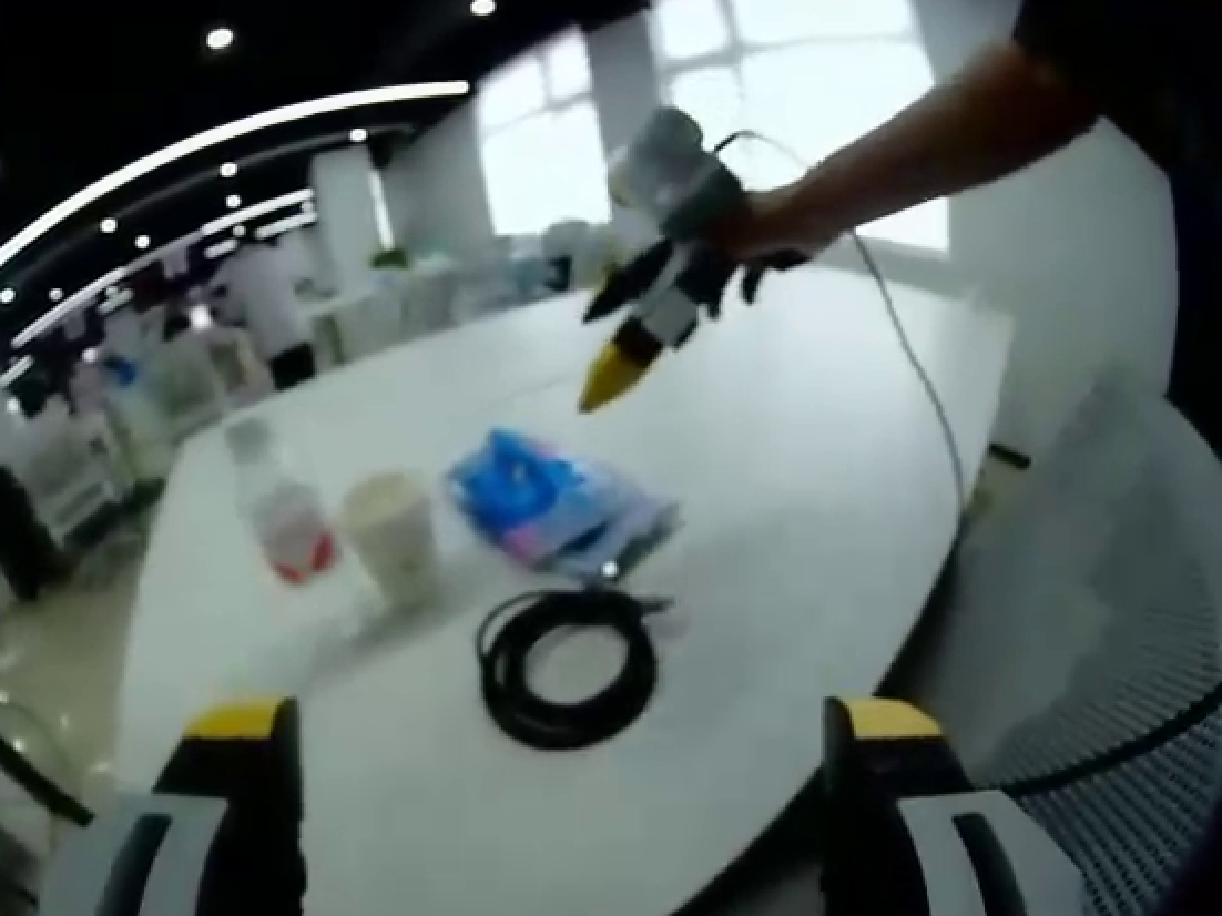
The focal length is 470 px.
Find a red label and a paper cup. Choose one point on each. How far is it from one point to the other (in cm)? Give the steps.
Red label: at (322, 555), depth ≈ 28.2 cm
Paper cup: at (391, 535), depth ≈ 30.0 cm
Difference in the image plane ≈ 4.6 cm
Depth difference = 30.0 − 28.2 = 1.8 cm
Total distance = √(difference in the image plane² + depth difference²) = √(4.6² + 1.8²) = 4.9 cm
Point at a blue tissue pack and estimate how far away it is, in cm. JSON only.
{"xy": [555, 502], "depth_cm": 35.4}
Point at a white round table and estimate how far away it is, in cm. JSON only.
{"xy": [803, 475], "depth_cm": 40.7}
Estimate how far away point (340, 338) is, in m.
2.814
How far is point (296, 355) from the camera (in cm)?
240.0
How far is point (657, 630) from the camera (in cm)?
29.2
